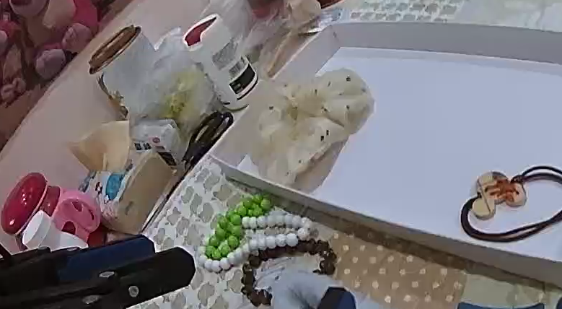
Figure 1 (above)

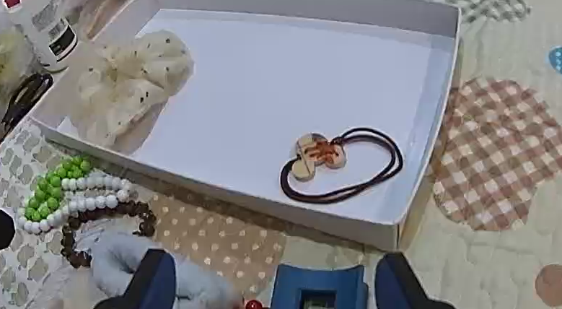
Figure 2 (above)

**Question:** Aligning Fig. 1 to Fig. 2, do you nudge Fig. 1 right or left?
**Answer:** left

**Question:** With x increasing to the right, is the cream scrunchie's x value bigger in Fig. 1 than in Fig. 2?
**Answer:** yes

